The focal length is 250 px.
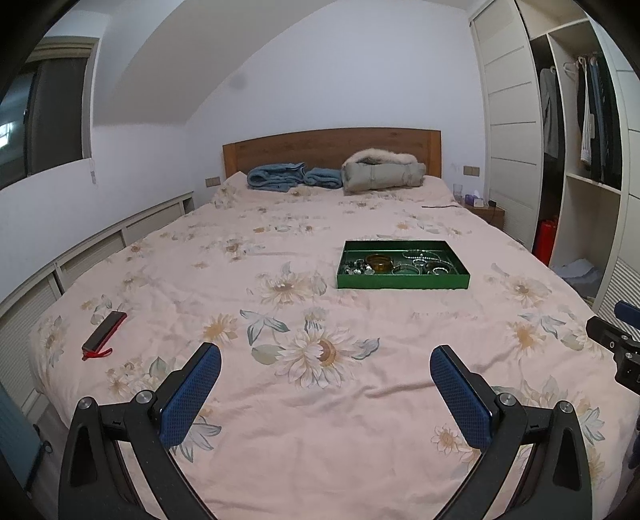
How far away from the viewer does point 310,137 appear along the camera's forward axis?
1.789 m

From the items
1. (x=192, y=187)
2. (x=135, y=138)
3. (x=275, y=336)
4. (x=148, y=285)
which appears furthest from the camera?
(x=192, y=187)

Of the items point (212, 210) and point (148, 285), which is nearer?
point (148, 285)

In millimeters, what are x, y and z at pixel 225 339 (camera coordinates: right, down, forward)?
(-174, 116, 392)

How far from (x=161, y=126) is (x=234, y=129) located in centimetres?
70.1

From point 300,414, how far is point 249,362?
0.394 feet

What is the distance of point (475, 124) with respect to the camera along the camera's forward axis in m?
1.559

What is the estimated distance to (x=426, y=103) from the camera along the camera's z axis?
5.098 feet

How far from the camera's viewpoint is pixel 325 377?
32.1 cm

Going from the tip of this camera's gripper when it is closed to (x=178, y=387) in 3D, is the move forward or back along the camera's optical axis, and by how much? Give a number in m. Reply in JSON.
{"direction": "back", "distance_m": 0.060}

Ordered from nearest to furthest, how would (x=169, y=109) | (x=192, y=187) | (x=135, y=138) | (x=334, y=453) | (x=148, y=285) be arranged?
(x=334, y=453)
(x=148, y=285)
(x=135, y=138)
(x=169, y=109)
(x=192, y=187)

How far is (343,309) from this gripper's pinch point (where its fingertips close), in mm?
337

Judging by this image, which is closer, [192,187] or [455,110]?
[455,110]

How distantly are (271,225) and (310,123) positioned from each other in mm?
1258

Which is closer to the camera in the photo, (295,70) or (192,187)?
(295,70)

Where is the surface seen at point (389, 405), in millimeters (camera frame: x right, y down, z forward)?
(81, 170, 274)

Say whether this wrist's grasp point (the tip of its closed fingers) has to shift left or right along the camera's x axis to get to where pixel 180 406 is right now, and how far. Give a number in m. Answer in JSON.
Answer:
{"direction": "left", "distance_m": 0.051}

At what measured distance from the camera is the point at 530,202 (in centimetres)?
119.6

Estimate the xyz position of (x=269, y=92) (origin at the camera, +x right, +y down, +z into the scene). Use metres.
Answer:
(-0.486, -1.540, 1.662)

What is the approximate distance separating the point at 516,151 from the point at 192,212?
232.6cm

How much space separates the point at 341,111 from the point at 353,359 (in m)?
1.962

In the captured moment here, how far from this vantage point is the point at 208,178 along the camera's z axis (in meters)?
2.078

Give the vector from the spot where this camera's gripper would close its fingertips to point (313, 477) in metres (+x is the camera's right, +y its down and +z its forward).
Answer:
(-0.012, 0.184, 0.065)

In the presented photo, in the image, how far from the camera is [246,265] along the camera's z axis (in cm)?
67.0

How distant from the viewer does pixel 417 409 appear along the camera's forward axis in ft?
0.861

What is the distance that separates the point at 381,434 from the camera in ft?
0.781

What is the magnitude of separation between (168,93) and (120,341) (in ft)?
6.553
